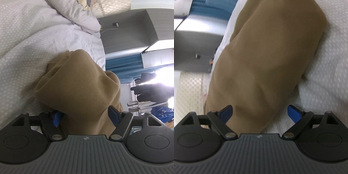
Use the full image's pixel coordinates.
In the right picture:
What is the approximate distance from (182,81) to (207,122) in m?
1.412

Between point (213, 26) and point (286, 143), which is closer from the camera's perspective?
point (286, 143)

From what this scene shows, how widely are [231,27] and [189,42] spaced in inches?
45.23

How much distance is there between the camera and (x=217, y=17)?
5.418 ft

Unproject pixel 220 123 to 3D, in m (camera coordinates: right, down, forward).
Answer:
(-0.031, 0.029, 0.070)

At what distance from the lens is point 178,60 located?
3.865 feet

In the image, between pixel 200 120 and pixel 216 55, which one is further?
pixel 216 55

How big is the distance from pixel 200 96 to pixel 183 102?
0.246m

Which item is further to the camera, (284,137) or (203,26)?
(203,26)

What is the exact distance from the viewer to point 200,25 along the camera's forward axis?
122.3 centimetres

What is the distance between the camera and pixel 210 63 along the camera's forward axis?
1.432 m

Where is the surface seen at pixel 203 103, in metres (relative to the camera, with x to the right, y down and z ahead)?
(-0.649, 0.190, 0.992)

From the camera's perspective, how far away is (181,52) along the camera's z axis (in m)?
1.230

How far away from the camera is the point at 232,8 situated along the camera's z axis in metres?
1.100

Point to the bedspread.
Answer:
[339,67]

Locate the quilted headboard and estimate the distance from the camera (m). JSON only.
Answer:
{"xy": [190, 92], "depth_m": 1.024}

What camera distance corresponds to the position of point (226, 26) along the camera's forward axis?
5.136ft

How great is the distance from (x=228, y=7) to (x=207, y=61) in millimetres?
942

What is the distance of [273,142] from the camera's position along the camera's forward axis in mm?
54
